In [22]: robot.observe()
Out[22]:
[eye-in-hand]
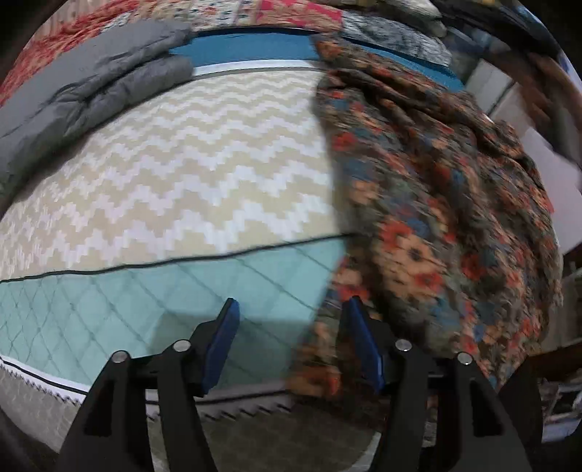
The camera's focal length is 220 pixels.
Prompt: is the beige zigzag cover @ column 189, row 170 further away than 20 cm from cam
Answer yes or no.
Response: no

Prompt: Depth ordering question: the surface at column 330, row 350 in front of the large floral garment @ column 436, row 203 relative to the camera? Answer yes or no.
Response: yes

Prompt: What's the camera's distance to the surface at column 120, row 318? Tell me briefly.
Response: Around 9.4 cm.

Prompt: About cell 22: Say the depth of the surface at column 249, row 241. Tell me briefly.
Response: 12.6 cm.

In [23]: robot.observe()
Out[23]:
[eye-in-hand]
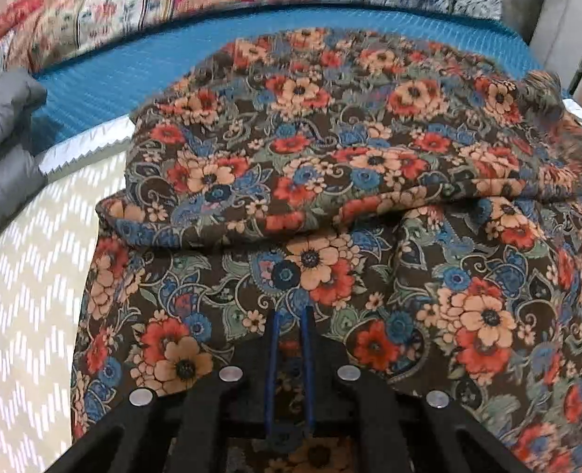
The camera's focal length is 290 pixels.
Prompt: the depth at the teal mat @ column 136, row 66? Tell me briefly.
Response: 27.5 cm or so.

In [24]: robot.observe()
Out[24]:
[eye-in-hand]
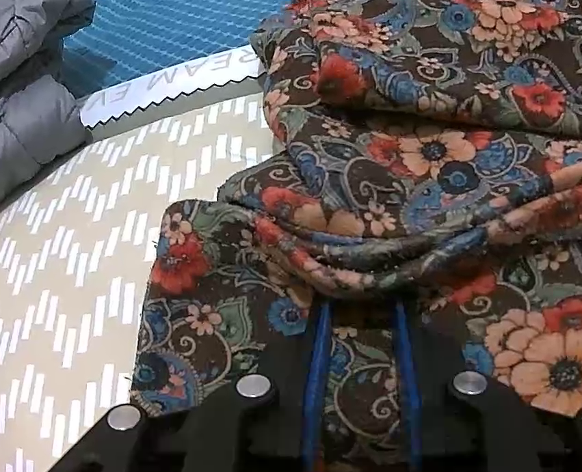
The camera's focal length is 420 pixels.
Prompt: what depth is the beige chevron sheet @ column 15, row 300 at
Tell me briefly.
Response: That's 16.1 cm.

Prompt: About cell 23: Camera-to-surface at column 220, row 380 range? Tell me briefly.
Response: The surface at column 220, row 380 sits about 7.2 cm away.

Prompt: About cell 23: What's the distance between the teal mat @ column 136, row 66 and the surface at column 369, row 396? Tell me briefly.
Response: Best guess: 39.2 cm.

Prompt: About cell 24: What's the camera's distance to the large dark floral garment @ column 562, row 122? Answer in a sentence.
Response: The camera is 12.4 cm from the large dark floral garment @ column 562, row 122.

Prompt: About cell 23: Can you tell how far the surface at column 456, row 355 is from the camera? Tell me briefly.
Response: I'd estimate 8.9 cm.

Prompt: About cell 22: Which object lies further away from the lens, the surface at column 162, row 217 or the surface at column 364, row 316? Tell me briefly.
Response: My answer is the surface at column 162, row 217.

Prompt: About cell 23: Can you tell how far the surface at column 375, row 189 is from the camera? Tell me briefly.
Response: It's about 12.5 cm away.

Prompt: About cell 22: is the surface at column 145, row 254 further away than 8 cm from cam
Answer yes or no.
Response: yes

